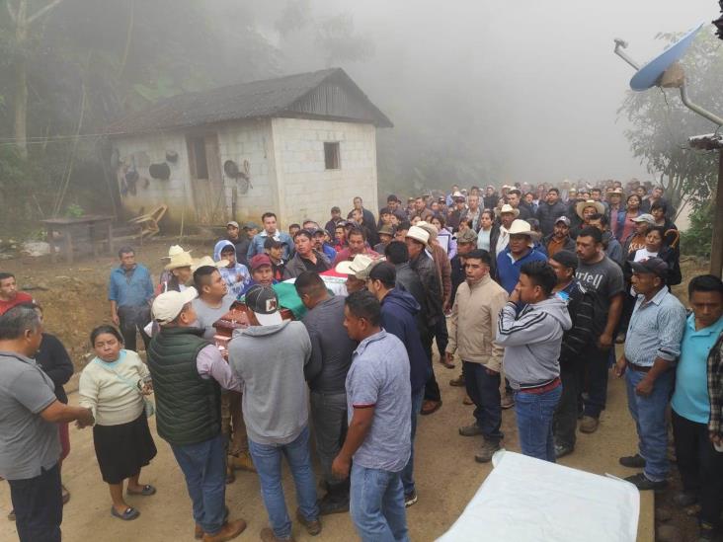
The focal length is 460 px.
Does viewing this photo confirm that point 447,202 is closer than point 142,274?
No

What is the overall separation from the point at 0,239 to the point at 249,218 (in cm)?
683

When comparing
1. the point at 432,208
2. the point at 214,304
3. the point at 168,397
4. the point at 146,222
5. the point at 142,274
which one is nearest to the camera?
the point at 168,397

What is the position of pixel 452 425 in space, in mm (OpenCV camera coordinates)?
(929, 1578, 4656)

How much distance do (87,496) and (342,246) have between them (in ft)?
14.2

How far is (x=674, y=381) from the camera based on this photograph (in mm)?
3240

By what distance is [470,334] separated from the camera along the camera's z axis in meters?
4.00

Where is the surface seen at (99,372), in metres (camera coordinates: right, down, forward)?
(-1.98, 0.77, 3.45)

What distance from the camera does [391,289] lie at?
347 centimetres

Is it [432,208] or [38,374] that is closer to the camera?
[38,374]

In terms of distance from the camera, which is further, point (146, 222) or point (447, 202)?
point (146, 222)

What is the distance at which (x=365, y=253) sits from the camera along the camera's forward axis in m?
5.59

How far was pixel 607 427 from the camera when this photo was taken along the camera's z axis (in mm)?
4438

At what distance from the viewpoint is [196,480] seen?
10.8 ft

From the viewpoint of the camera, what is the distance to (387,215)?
7766mm

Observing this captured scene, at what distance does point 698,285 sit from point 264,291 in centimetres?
273

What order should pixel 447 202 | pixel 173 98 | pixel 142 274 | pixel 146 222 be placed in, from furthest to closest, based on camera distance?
pixel 173 98, pixel 146 222, pixel 447 202, pixel 142 274

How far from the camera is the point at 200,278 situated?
3.98 m

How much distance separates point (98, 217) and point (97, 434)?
9.99 meters

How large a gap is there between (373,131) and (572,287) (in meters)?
14.5

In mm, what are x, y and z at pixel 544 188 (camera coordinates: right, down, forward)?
(5977, -2706, 14930)

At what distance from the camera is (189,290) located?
3369mm

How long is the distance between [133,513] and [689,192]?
1517 centimetres
